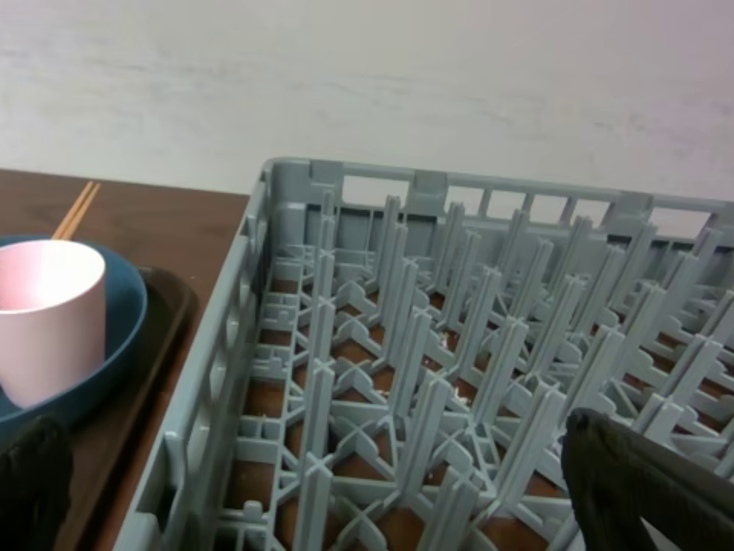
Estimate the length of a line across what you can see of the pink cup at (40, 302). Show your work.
Actual size ≈ 9.2 cm
Opposite edges: (11, 245), (82, 381)
Size in the image = √((82 - 11)² + (381 - 245)²) = 153 px
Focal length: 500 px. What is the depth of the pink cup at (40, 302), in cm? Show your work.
Distance from the camera = focal length × actual size / size in the image = 500 × 9.2 / 153 = 30.1 cm
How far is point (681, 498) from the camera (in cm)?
6.5
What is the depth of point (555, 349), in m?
0.342
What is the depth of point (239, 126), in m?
0.582
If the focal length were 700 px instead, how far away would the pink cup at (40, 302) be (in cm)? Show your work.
Distance from the camera = focal length × actual size / size in the image = 700 × 9.2 / 153 = 42.1 cm
